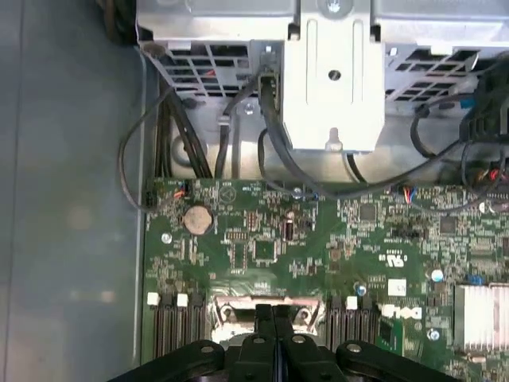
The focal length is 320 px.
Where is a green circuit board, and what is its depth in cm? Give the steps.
Position in the image: (227, 238)
Opposite edges: (144, 268), (458, 286)
Span in pixels = √((458 - 144)² + (286 - 268)²) = 315 px
Physical span ≈ 22.7 cm
Distance = focal length · physical span / span in pixels = 320 · 22.7 / 315 = 23.1 cm
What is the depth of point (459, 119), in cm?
24.3
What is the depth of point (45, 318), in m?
0.13
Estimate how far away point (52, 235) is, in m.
0.13
